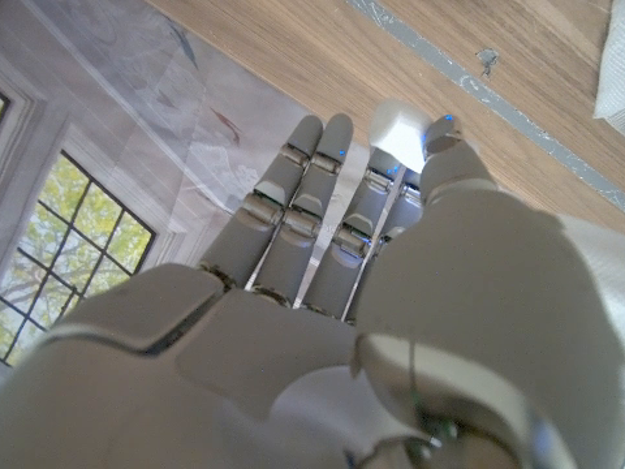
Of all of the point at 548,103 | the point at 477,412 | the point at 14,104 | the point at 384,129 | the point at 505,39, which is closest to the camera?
the point at 477,412

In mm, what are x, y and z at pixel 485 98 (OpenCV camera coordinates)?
(148, -107, 242)

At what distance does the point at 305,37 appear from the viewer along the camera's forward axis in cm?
30.3

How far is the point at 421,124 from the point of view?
0.117m

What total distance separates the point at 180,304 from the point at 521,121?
29.5 cm

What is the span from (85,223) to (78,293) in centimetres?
9.9

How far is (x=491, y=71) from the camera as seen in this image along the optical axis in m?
0.214

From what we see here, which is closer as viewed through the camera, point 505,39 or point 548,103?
point 505,39

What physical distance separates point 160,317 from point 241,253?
38 mm

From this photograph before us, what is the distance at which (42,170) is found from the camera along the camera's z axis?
1.448 feet

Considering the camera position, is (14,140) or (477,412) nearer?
(477,412)

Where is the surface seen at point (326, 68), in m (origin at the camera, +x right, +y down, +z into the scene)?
(0.017, -0.174, 0.336)

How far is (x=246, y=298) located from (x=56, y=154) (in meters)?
0.518

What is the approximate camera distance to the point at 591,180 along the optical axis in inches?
10.22

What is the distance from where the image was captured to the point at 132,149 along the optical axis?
17.48 inches

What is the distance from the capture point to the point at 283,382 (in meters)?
0.057

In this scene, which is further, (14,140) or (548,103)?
(14,140)

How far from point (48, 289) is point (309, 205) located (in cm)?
52.1

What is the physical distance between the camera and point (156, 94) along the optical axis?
17.45 inches

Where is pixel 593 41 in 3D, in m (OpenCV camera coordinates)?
(0.161, -0.102, 0.158)

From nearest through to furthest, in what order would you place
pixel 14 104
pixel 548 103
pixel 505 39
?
pixel 505 39 < pixel 548 103 < pixel 14 104

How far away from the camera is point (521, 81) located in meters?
0.207
